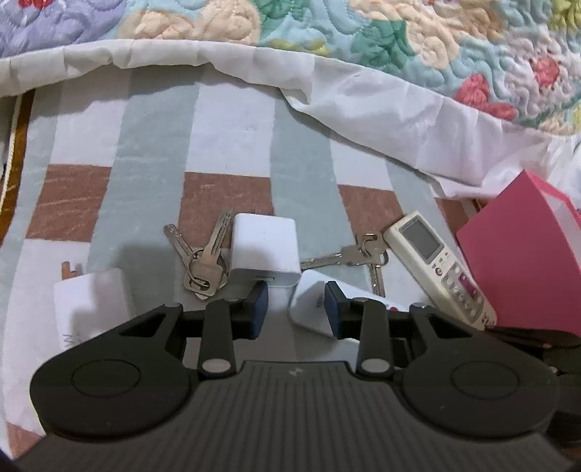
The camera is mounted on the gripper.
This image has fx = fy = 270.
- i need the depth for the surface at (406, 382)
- 2.1 inches
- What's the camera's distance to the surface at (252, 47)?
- 7.1 inches
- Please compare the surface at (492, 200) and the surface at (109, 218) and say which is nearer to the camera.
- The surface at (109, 218)
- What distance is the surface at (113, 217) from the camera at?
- 6.5 inches
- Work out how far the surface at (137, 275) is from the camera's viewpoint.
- 5.9 inches
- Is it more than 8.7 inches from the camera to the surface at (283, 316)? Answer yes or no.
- No
